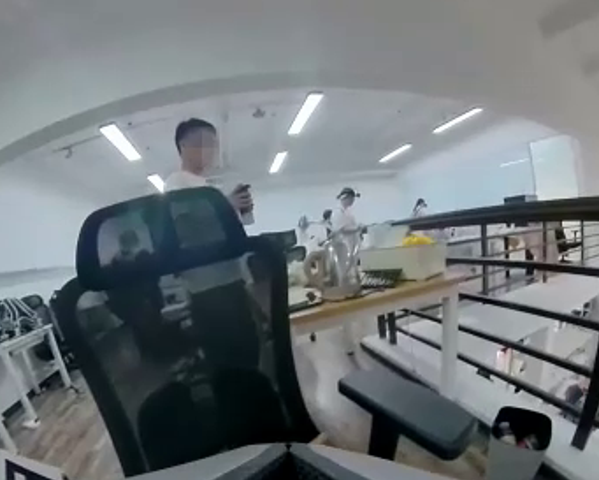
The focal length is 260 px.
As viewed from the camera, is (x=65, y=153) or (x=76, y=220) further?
(x=76, y=220)

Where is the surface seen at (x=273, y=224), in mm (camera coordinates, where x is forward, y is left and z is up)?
(5813, 564, 349)

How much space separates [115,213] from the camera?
1.654 ft

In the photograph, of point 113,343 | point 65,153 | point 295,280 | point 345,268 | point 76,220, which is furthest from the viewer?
point 76,220

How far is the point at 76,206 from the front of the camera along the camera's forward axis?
399.7 centimetres

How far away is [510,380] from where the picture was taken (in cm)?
93.1

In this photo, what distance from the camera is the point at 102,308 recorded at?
1.529 ft

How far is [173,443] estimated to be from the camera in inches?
16.70

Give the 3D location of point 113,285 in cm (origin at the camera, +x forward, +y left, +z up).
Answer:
(48.2, 38.9, -7.7)

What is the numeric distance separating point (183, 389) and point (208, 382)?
0.184 feet

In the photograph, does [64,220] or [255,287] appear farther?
[64,220]

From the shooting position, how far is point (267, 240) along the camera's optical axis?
632 mm

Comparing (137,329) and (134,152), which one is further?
(134,152)

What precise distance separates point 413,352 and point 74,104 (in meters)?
2.911

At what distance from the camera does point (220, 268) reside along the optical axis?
578 millimetres

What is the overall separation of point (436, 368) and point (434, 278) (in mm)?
810

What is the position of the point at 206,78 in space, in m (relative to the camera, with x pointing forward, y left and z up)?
(1.695, 0.598, 1.109)

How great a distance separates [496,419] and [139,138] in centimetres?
537.9

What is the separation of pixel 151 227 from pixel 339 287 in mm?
642

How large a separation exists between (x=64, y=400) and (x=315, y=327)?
114.68 inches

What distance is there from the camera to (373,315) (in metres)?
0.882

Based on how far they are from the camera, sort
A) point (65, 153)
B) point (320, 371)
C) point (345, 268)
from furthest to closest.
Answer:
point (65, 153) > point (320, 371) > point (345, 268)

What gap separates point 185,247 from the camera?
0.551 meters
